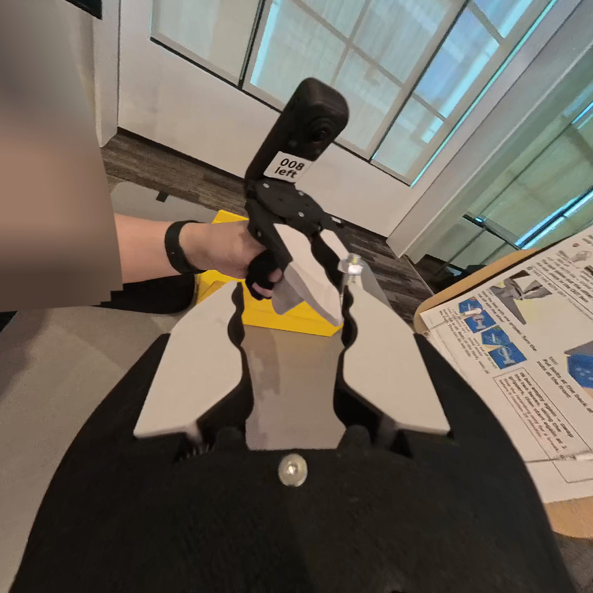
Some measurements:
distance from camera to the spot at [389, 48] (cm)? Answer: Somewhere near 224 cm.
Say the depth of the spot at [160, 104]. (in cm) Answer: The spot at [160, 104] sits about 217 cm away.
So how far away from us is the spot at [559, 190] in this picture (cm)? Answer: It's about 371 cm away.
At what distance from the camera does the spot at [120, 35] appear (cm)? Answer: The spot at [120, 35] sits about 185 cm away.
